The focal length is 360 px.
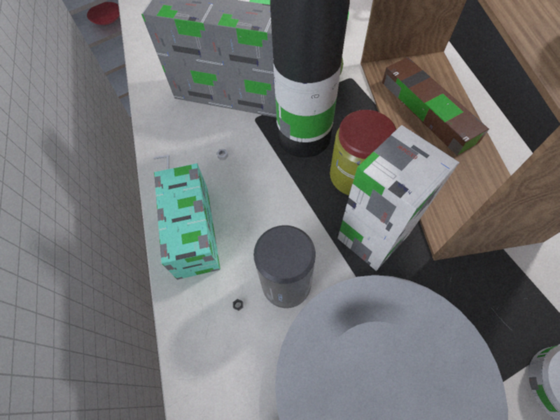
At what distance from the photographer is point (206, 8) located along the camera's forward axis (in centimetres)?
50.9

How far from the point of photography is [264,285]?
0.413 meters

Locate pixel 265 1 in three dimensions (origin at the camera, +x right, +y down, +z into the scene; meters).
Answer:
(-0.030, -0.436, 0.758)

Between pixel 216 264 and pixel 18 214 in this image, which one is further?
pixel 18 214

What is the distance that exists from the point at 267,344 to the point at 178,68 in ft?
1.449

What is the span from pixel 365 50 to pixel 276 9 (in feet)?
1.018

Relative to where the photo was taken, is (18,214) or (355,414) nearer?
(355,414)

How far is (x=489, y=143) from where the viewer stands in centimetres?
57.7

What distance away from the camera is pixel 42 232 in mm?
614

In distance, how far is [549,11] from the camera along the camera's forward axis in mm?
308

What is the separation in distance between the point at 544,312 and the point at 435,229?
0.534 feet

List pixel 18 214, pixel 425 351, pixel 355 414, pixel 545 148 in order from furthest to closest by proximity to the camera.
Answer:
1. pixel 18 214
2. pixel 425 351
3. pixel 355 414
4. pixel 545 148

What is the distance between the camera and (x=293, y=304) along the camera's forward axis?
0.456 metres

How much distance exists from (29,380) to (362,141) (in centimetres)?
54.6

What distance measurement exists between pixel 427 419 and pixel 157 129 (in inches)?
22.45

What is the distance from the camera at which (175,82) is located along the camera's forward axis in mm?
614

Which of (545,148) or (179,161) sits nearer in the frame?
(545,148)

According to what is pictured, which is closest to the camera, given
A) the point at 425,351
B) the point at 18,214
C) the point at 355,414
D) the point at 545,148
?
the point at 545,148

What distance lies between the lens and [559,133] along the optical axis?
0.262 metres

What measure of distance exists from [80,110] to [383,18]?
0.757 metres

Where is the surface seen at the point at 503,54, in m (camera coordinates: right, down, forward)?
(0.528, -0.366, 0.857)

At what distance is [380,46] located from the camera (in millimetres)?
644

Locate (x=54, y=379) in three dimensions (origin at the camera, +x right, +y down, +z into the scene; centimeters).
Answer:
(-33.8, 25.4, 54.6)
